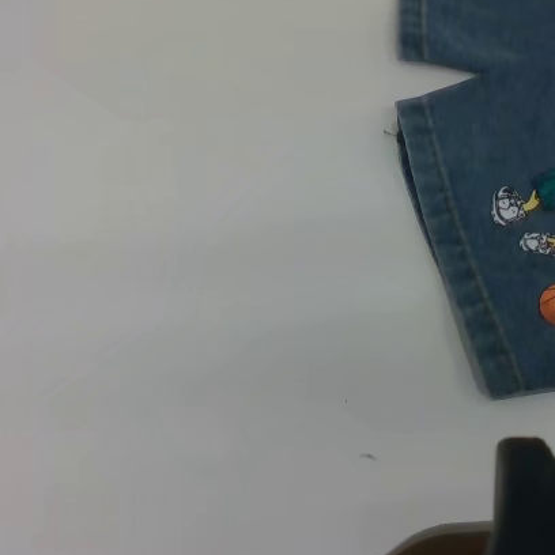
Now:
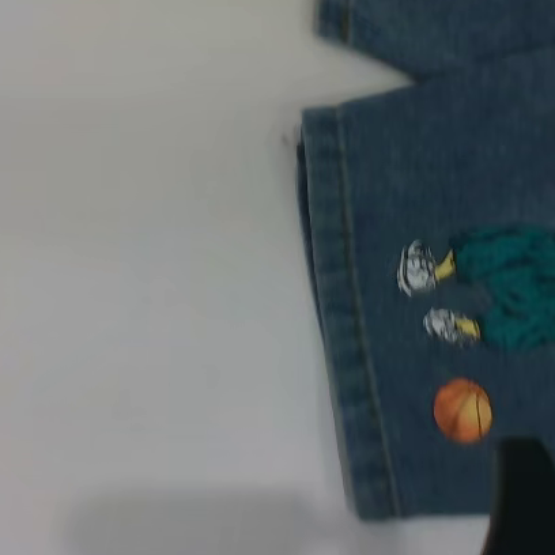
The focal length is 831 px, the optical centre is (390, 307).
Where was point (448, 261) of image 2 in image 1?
[533, 198]
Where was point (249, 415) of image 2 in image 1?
[387, 330]
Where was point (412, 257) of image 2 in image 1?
[502, 198]
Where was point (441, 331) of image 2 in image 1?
[535, 248]
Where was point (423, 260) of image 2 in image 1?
[512, 199]
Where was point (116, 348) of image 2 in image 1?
[277, 294]
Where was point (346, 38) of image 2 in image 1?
[422, 54]
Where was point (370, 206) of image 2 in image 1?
[460, 164]
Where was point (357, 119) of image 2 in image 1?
[439, 105]
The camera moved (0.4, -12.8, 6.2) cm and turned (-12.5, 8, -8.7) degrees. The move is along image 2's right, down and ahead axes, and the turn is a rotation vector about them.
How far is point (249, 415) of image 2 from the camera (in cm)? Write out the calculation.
Match in image 1: (387, 330)
Lens distortion: small
Corrected for the turn = (387, 330) rotated by (12.5, -8, 8.7) degrees = (280, 137)
Disparity in y = 137 - 415 = -278 px
Pixels from centre = 137 - 307 = -170 px
Depth = (focal length · move down - pixels from centre · move ahead) / disparity = (831 · (-12.8) - (-170) · 6.2) / (-278) = (-10636.8 - (-1054)) / (-278) = -9582.8 / (-278) = 34.5 cm
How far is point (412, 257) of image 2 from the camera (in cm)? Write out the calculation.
Match in image 1: (502, 198)
Lens distortion: small
Corrected for the turn = (502, 198) rotated by (12.5, -8, 8.7) degrees = (418, 18)
Disparity in y = 18 - 257 = -239 px
Pixels from centre = 18 - 307 = -289 px
Depth = (focal length · move down - pixels from centre · move ahead) / disparity = (831 · (-12.8) - (-289) · 6.2) / (-239) = (-10636.8 - (-1791.8)) / (-239) = -8845 / (-239) = 37.0 cm
